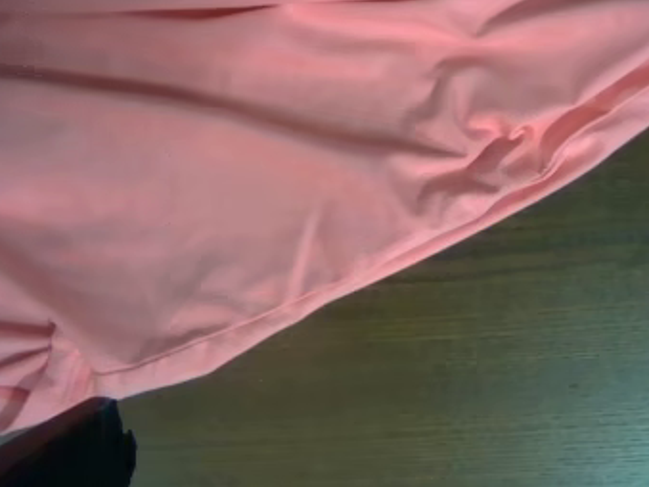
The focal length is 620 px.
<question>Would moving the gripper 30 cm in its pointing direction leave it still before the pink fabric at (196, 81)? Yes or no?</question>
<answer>No.</answer>
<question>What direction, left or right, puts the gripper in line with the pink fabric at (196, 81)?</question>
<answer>Left.</answer>
